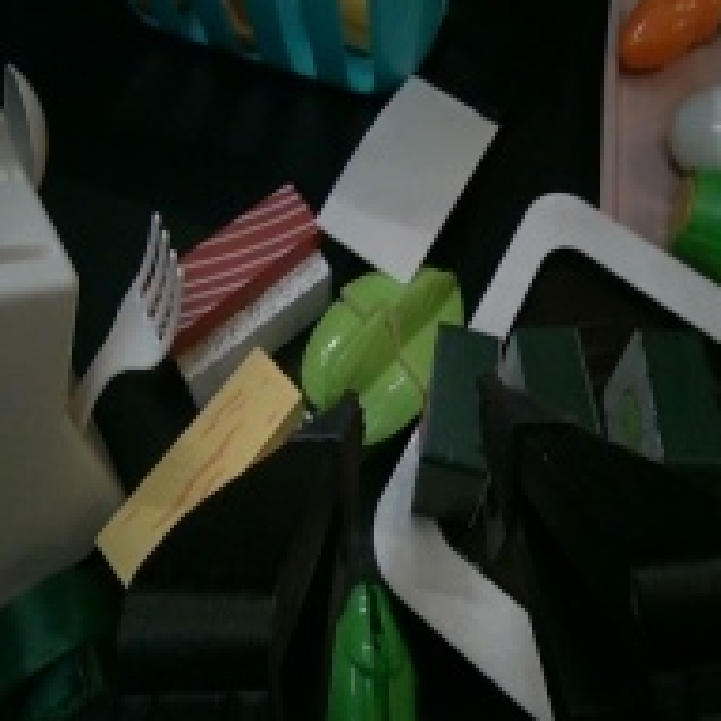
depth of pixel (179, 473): 0.215 m
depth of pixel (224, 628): 0.073 m
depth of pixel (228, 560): 0.080 m
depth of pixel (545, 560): 0.115 m
